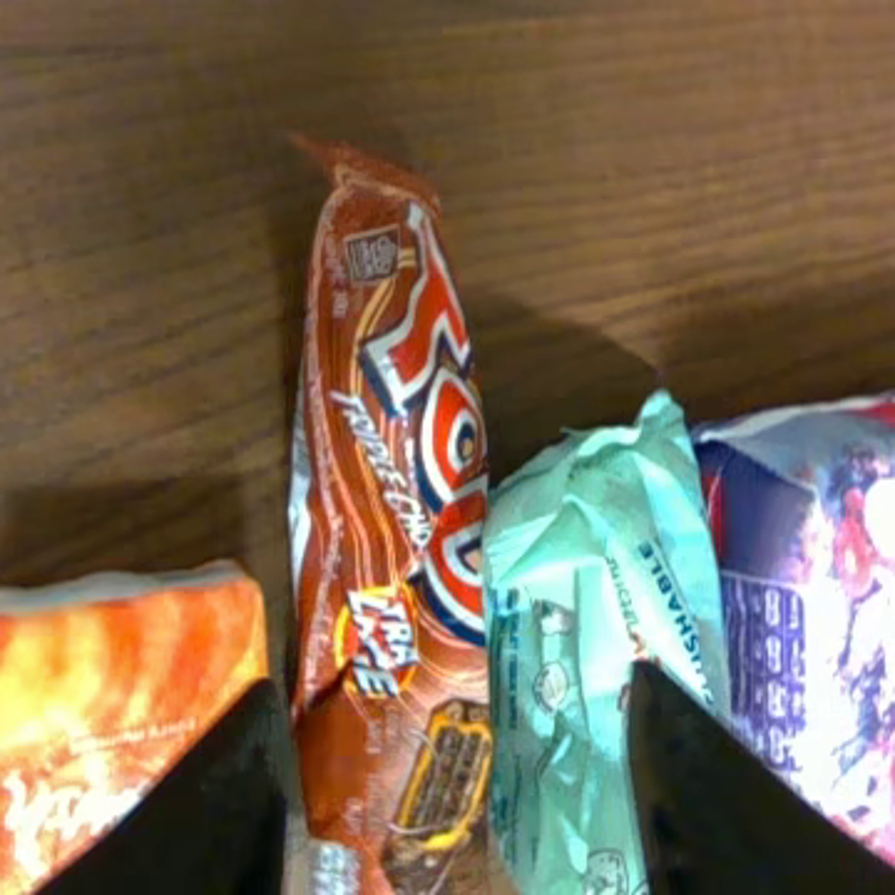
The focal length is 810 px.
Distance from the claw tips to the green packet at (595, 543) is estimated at 68 millimetres.
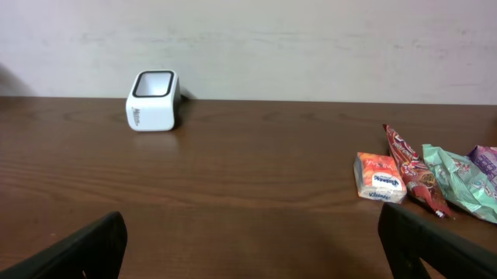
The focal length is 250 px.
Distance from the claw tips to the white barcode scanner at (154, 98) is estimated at 424 millimetres.
